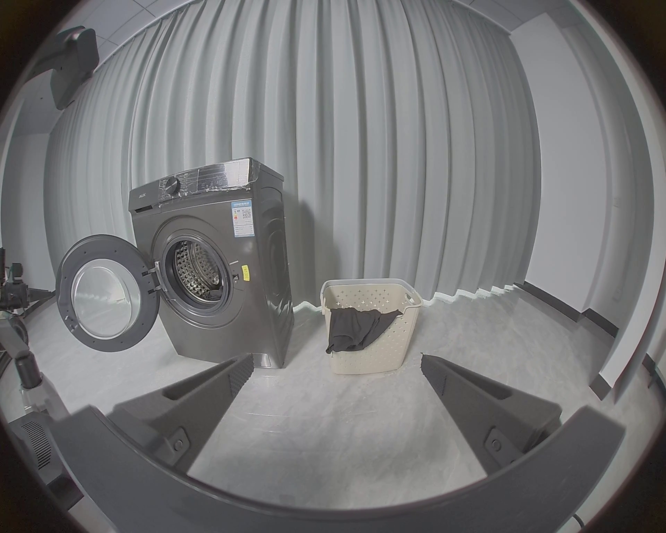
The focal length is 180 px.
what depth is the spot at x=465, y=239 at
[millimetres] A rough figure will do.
1133 mm.
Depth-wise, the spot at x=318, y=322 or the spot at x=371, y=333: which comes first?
The spot at x=371, y=333.
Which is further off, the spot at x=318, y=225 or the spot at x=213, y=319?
The spot at x=318, y=225.
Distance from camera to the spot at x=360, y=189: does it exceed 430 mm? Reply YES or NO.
YES.
